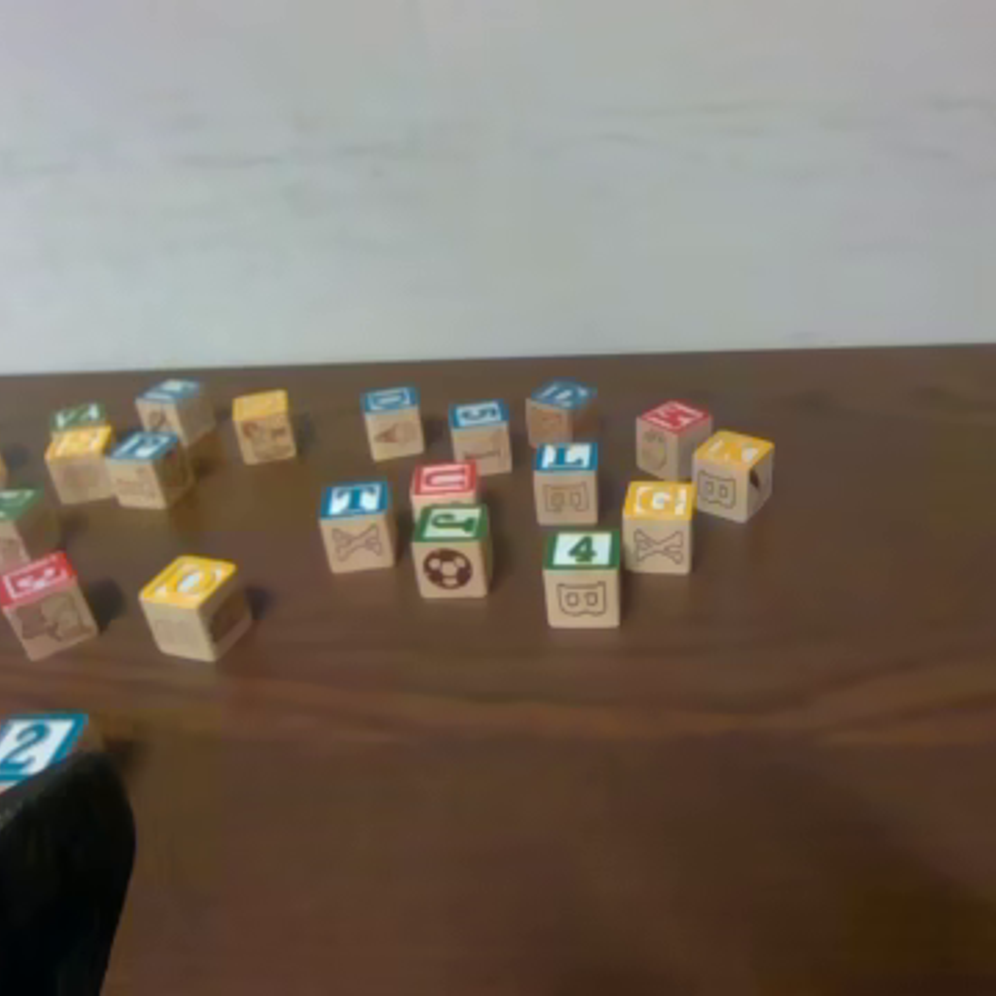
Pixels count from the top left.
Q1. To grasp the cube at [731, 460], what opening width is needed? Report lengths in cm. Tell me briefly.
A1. The physical width of the cube at [731, 460] comes out to 3.6 cm.

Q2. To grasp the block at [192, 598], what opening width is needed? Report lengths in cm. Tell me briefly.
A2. The physical width of the block at [192, 598] comes out to 4.0 cm.

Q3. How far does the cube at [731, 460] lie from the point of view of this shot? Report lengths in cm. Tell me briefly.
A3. The range from the camera to the cube at [731, 460] is 42.6 cm.

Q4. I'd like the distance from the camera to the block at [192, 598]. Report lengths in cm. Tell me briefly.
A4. Looking through the camera, the block at [192, 598] is about 36.0 cm away.

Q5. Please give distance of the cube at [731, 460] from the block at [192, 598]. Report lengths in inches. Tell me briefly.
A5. The real-world distance between the cube at [731, 460] and the block at [192, 598] is approximately 9.6 in.

